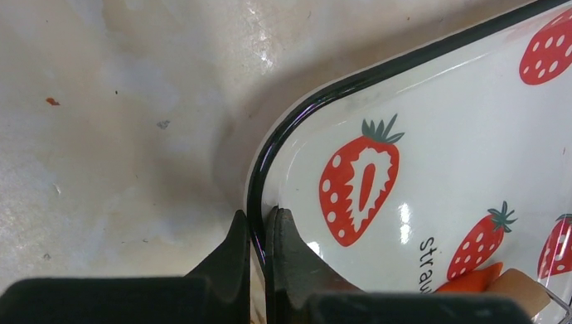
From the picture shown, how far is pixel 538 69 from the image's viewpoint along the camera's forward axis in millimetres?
203

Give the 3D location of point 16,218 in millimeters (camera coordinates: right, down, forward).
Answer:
(-91, 19, 114)

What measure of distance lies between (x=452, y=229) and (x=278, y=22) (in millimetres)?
173

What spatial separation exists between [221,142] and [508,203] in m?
0.209

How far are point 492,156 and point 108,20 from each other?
21.0cm

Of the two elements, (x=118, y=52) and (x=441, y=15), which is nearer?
(x=118, y=52)

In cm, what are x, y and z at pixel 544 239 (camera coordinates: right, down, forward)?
(20.8, 6.3, 29.7)

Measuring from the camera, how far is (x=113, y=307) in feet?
0.103

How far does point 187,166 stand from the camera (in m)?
0.135

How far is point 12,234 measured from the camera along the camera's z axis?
115 mm

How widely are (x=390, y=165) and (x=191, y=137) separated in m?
0.101

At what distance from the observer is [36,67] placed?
0.101m

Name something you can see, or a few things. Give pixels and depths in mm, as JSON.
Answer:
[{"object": "strawberry tray", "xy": [298, 113], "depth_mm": 144}]

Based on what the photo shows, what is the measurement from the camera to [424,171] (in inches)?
7.63

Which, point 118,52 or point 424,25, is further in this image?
point 424,25

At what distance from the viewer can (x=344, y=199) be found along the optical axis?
0.176 metres

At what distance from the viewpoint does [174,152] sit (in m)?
0.130

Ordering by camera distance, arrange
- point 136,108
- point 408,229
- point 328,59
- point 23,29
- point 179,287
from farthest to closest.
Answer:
1. point 408,229
2. point 328,59
3. point 136,108
4. point 23,29
5. point 179,287
